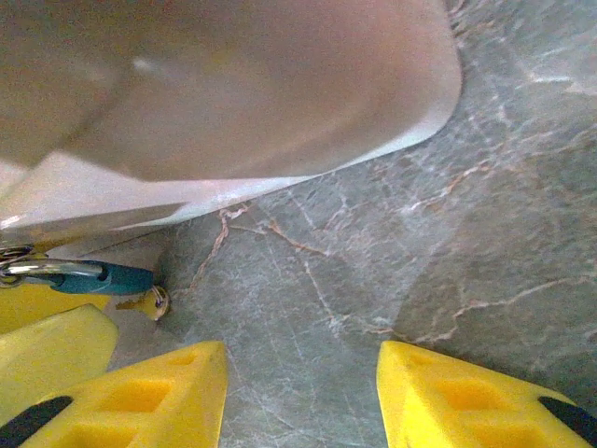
Is the tiny bluish padlock near <117, 276> farther from the gripper's fingertips than 13 centimetres, taking the shortest straight path? True or false? false
Which direction in the image should the key near <154, 301> move to be in line with the gripper? Say right or left. right
Would the gripper's fingertips stop short of the key near <154, 301> on a forward move of 10 centimetres? True or false? false
